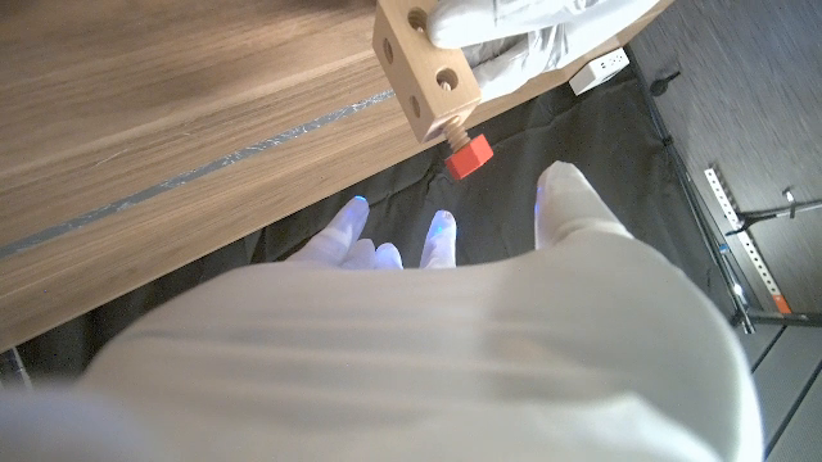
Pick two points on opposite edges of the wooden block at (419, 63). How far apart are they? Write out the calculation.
Physical size ≈ 3.1 cm
Opposite edges: (389, 78), (448, 50)
Size in the image = √((448 − 389)² + (78 − 50)²) = 65 px
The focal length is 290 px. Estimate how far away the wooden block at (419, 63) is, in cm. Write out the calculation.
Depth = focal length × physical size / size in the image = 290 × 3.1 / 65 = 13.8 cm
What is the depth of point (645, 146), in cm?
85.1
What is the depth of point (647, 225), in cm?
80.8
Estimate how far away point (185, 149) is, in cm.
26.1
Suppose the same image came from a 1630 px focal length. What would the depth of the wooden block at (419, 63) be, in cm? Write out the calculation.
Depth = focal length × physical size / size in the image = 1630 × 3.1 / 65 = 77.7 cm
